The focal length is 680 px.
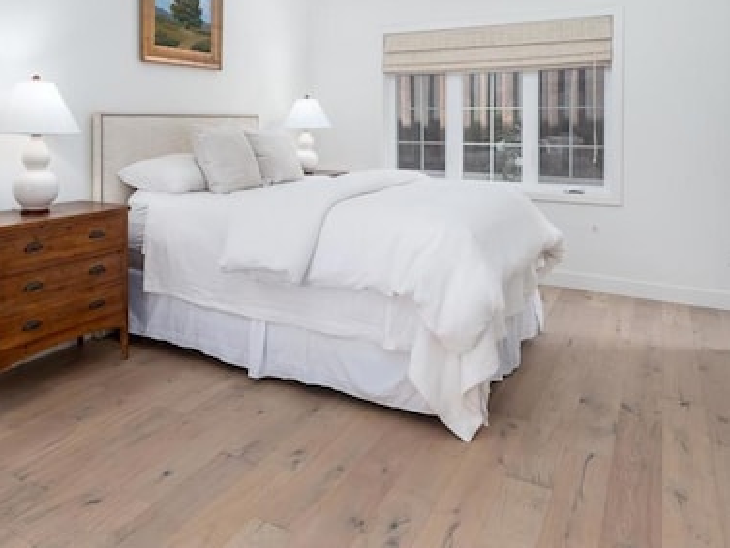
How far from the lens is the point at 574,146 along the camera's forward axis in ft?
17.1

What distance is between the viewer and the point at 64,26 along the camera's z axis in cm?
335

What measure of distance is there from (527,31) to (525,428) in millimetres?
3241

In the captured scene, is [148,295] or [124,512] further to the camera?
[148,295]

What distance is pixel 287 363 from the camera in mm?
3175

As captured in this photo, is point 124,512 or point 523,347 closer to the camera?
point 124,512

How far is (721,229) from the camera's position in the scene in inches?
185

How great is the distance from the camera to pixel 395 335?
283cm

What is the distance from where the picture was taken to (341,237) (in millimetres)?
2903

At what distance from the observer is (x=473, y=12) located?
5200 mm

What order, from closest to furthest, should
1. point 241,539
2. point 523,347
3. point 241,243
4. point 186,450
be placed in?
point 241,539, point 186,450, point 241,243, point 523,347

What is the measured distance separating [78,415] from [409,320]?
1.41m

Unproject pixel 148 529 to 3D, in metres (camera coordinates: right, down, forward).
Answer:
(-0.64, 0.75, 2.01)

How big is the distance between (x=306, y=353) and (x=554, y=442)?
1071mm

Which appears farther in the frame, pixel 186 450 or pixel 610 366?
pixel 610 366

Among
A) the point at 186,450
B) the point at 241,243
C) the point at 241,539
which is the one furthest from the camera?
the point at 241,243

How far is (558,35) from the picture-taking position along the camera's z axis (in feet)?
16.2

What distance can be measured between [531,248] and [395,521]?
60.9 inches

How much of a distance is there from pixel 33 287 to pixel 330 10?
3.96 metres

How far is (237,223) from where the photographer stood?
3.14m

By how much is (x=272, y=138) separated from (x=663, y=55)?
8.61ft

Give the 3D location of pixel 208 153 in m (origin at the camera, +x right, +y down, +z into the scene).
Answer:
(-0.92, -0.70, 3.88)

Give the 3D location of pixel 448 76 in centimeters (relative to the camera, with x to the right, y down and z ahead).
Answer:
(65, -159, 551)
